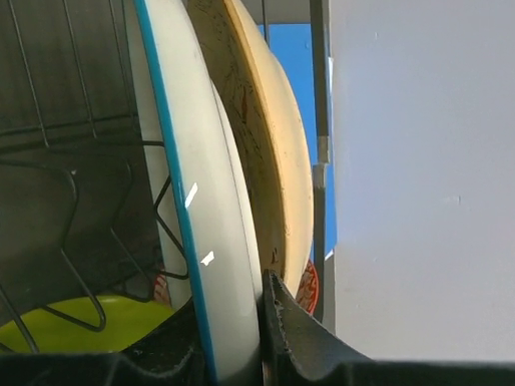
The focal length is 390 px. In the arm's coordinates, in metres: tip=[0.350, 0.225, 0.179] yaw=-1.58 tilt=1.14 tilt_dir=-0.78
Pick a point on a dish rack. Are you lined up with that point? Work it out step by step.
Dish rack: pixel (46, 214)
Where the gripper would land if it went straight down: (26, 236)
Offset right in the image ≈ 0.013 m
Offset up in the image ≈ 0.012 m
Image right, in the arm's axes = (cos(yaw), sin(yaw)) = (cos(-1.58), sin(-1.58)) = (-0.009, -1.000)
Image up, in the arm's axes = (-sin(yaw), cos(yaw)) = (1.000, -0.009)
Move = offset right × image right + offset up × image up = 0.013 × (-0.009, -1.000) + 0.012 × (1.000, -0.009) = (0.012, -0.013) m
Target = tip + move = (0.350, 0.225) + (0.012, -0.013) = (0.362, 0.212) m
Distance to move = √(0.012² + (-0.013)²) = 0.018 m
Lined up (within 0.02 m)? 0.018 < 0.02, so yes
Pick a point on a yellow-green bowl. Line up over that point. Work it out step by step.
Yellow-green bowl: pixel (132, 319)
Where the gripper would land if it went straight down: (26, 236)
Offset right in the image ≈ 0.030 m
Offset up in the image ≈ -0.050 m
Image right, in the arm's axes = (cos(yaw), sin(yaw)) = (cos(-1.58), sin(-1.58)) = (-0.009, -1.000)
Image up, in the arm's axes = (-sin(yaw), cos(yaw)) = (1.000, -0.009)
Move = offset right × image right + offset up × image up = 0.030 × (-0.009, -1.000) + (-0.050) × (1.000, -0.009) = (-0.050, -0.030) m
Target = tip + move = (0.350, 0.225) + (-0.050, -0.030) = (0.300, 0.195) m
Distance to move = √((-0.050)² + (-0.030)²) = 0.058 m
Lined up before the move (within 0.02 m)? 0.058 ≥ 0.02, so no
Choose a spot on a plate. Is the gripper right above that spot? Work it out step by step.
Plate: pixel (217, 247)
Where the gripper would land if it went straight down: (26, 236)
Offset right in the image ≈ -0.053 m, after correcting for the viewing angle (in raw pixels, the point is right of the landing spot)
Offset up in the image ≈ 0.027 m, after correcting for the viewing angle (in raw pixels, the point is below the landing spot)
Image right, in the arm's axes = (cos(yaw), sin(yaw)) = (cos(-1.58), sin(-1.58)) = (-0.009, -1.000)
Image up, in the arm's axes = (-sin(yaw), cos(yaw)) = (1.000, -0.009)
Move = offset right × image right + offset up × image up = -0.053 × (-0.009, -1.000) + 0.027 × (1.000, -0.009) = (0.027, 0.053) m
Target = tip + move = (0.350, 0.225) + (0.027, 0.053) = (0.377, 0.278) m
Distance to move = √(0.027² + 0.053²) = 0.059 m
Lined up (within 0.02 m)? 0.059 ≥ 0.02, so no
